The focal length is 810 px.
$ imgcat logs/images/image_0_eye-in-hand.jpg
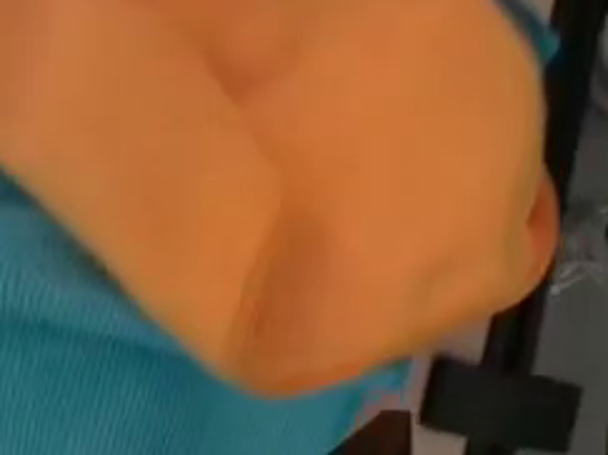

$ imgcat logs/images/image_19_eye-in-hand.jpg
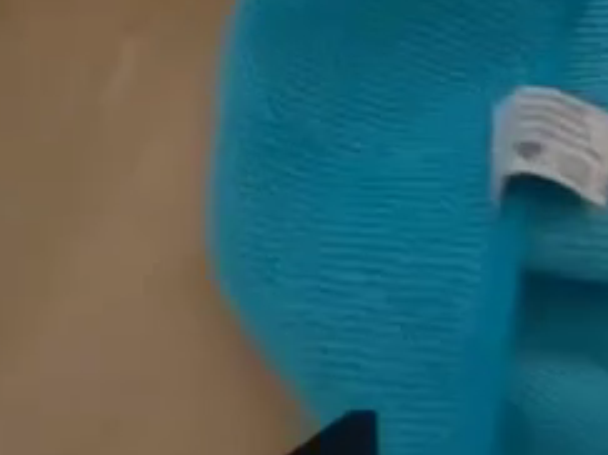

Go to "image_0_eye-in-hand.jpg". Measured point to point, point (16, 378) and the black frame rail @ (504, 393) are 5.9 in apart.
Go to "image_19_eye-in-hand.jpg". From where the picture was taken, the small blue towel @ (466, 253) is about 5.2 in away.
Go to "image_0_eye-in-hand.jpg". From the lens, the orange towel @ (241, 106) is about 8.3 in away.
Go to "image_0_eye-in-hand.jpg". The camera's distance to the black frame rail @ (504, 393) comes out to 10.5 in.
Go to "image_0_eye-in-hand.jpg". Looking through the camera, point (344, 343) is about 8.0 in away.
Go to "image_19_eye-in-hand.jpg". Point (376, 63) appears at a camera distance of 5.7 in.
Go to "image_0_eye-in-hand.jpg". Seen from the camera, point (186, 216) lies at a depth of 7.8 in.
